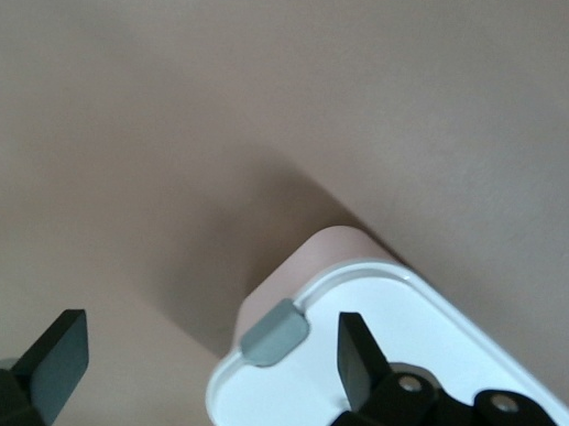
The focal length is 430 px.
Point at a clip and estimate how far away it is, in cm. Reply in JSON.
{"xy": [274, 331], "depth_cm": 35.8}
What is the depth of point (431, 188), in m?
0.481
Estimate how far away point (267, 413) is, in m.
0.389
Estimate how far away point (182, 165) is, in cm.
48.4
